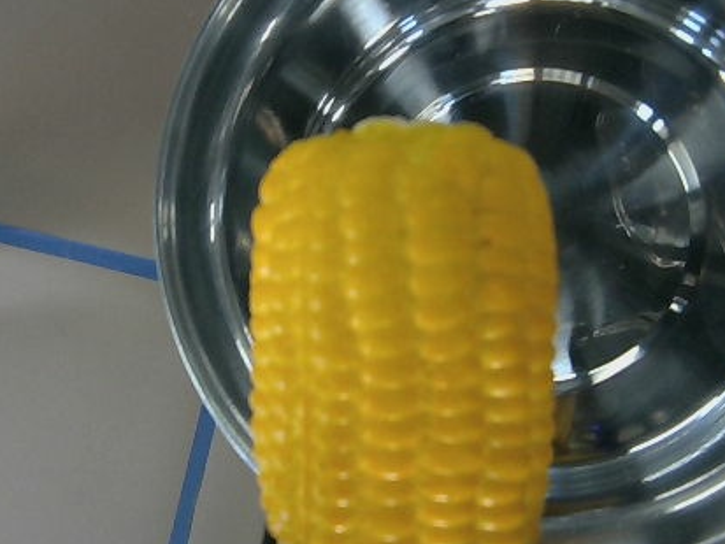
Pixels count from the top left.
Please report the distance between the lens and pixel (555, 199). 33.6 cm
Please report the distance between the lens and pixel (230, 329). 28.6 cm
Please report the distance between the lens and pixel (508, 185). 12.7 cm
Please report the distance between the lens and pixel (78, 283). 42.6 cm
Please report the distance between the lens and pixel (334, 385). 12.4 cm
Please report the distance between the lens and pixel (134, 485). 40.6 cm
